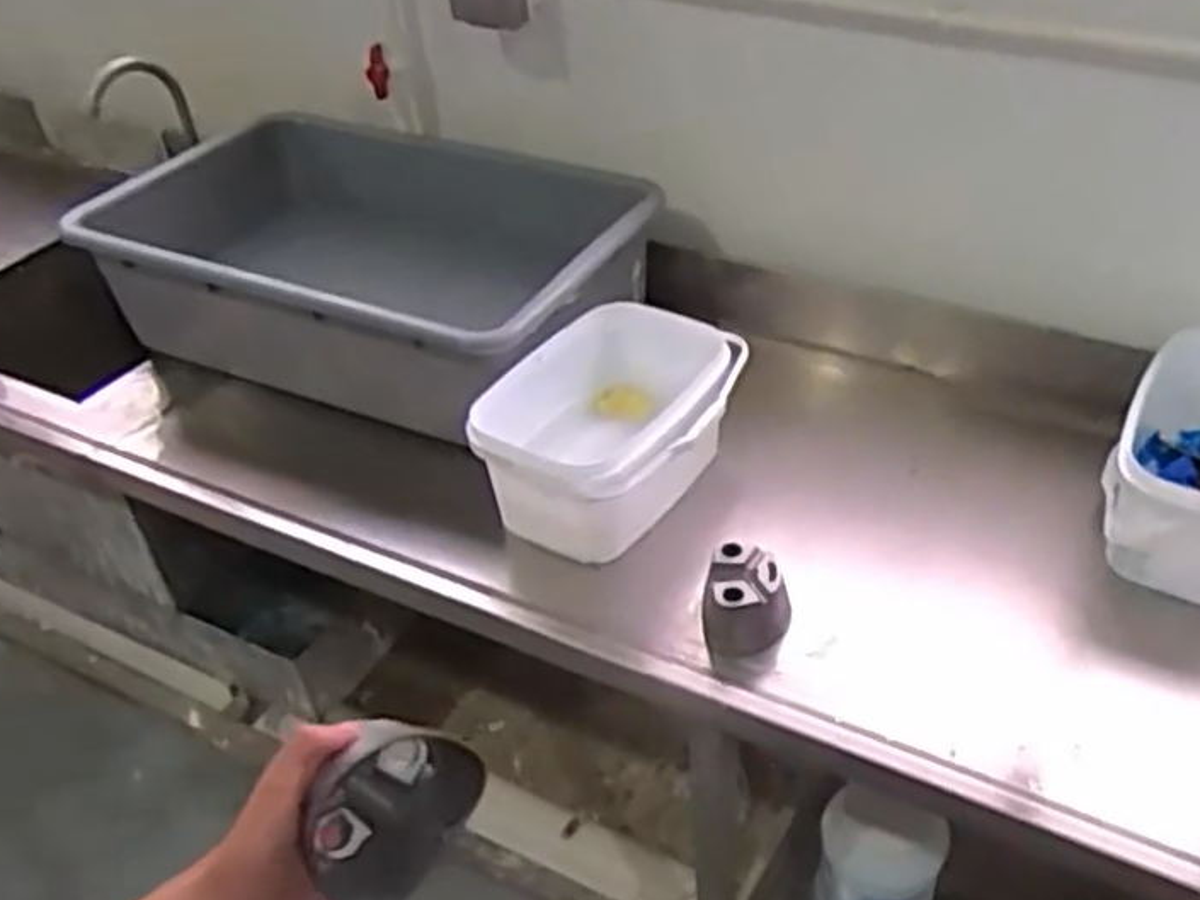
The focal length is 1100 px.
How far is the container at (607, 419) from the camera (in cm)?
119.7
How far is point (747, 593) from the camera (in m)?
1.036
